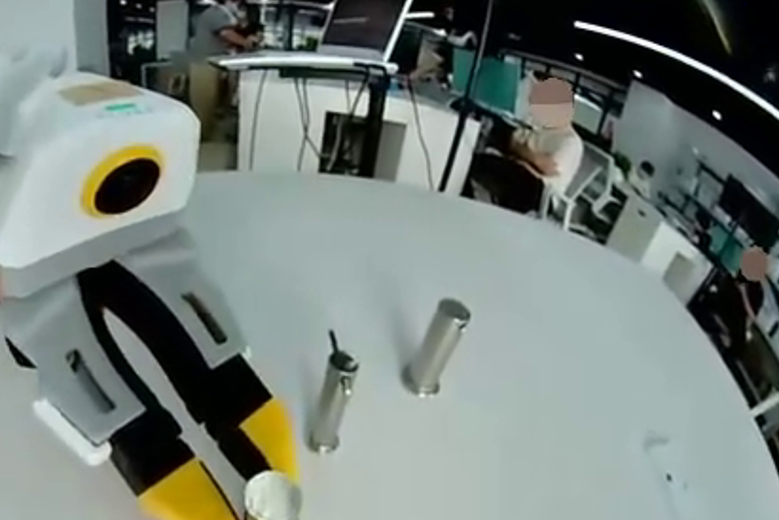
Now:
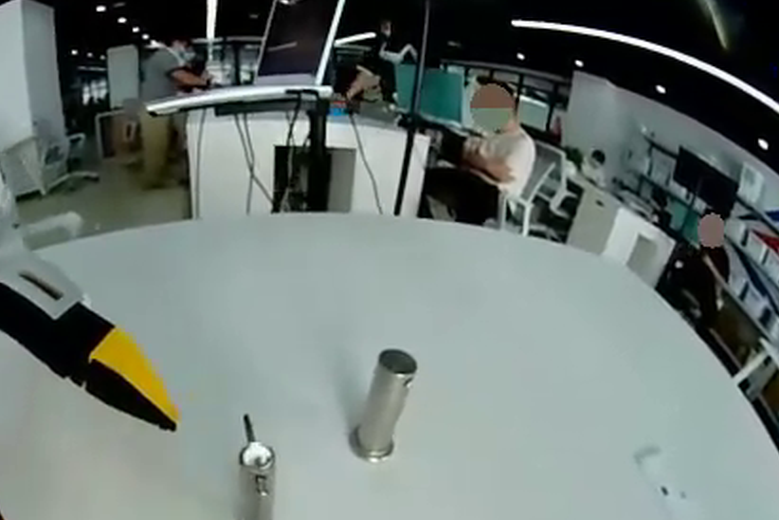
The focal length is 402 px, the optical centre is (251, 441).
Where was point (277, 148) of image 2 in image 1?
[329, 114]
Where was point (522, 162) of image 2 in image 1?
[568, 159]
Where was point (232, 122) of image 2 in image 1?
[291, 85]
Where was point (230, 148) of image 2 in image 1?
[287, 110]
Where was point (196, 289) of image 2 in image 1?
[263, 233]
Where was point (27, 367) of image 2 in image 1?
hidden
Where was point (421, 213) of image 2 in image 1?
[465, 193]
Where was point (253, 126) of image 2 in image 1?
[310, 91]
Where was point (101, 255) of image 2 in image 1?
hidden
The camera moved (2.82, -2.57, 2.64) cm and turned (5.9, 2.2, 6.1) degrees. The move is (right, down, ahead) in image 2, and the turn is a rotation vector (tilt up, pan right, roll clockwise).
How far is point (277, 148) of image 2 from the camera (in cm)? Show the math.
Match in image 1: (329, 114)
Lens distortion: too large to triangulate
Estimated depth ≈ 149.9 cm
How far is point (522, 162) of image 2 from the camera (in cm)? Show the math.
Match in image 1: (568, 159)
Lens distortion: too large to triangulate
Estimated depth ≈ 138.2 cm
